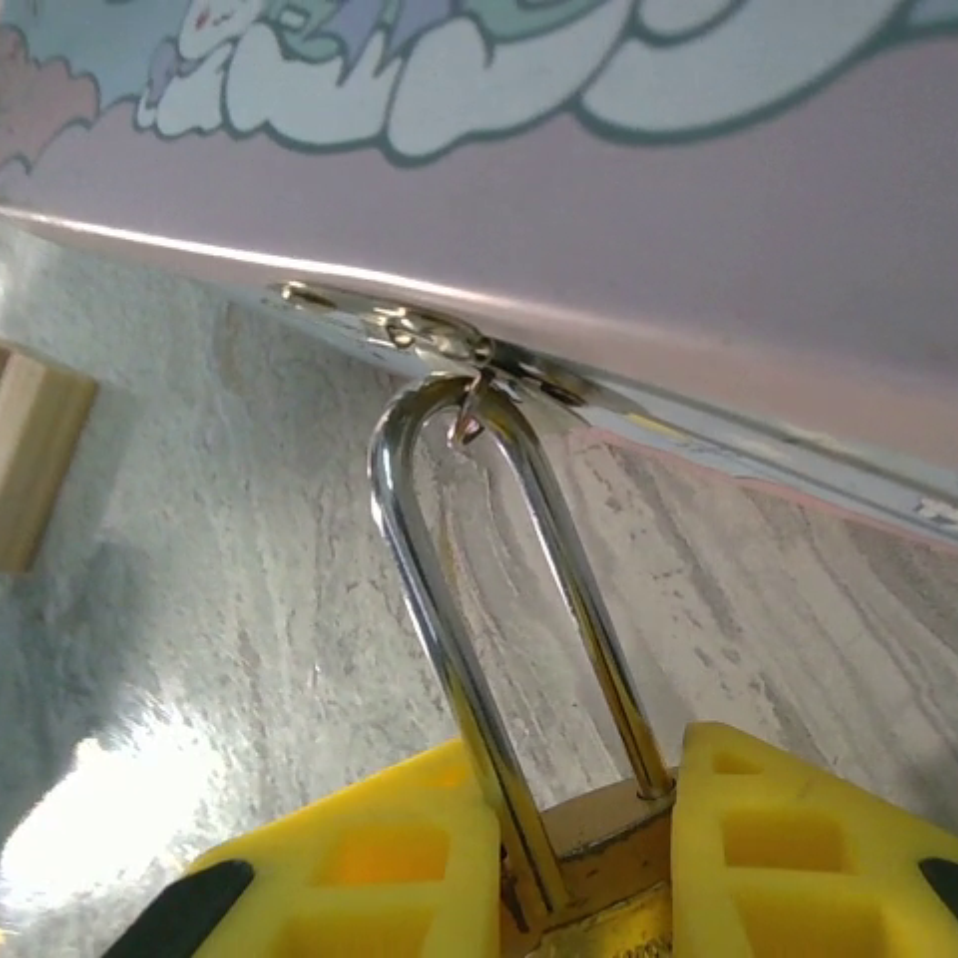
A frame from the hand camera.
1. From the camera's view, to which side is the small tan block @ (14, 460) displaced from the gripper, left or right?
Left
2. Swiping the small tan block @ (14, 460) away from the gripper: left or right, from the camera's view?
Left
